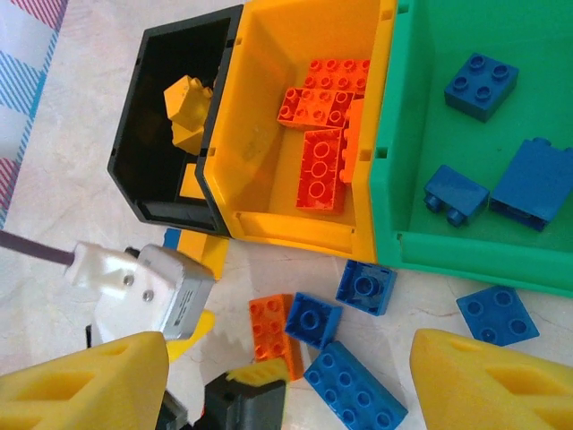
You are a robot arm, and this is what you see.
Input: With y measured downward from the top of the image, whose center has the lower y number, the orange lego located at (320, 188) or the blue lego located at (484, 82)?
1. the blue lego
2. the orange lego
Output: 1
Input: If x runs from the photo's left edge rightward, is the blue lego located at (484, 82)'s x minus the orange lego located at (320, 188)'s x negative?
1. yes
2. no
Output: 2
Input: Sweeping your eyes across from the right edge, would the blue lego located at (484, 82) be seen before or after the midpoint?
1. after
2. before
Output: 2
Input: If the photo is cropped starting at the lower edge, would the blue brick located at (349, 389) be removed before the blue lego located at (484, 82)?
1. no
2. yes
Output: 2
Input: In a coordinate system for this image where y increases upward, would the orange lego located at (320, 188) get a higher y value than the blue brick located at (349, 389)?
1. no
2. yes
Output: 2
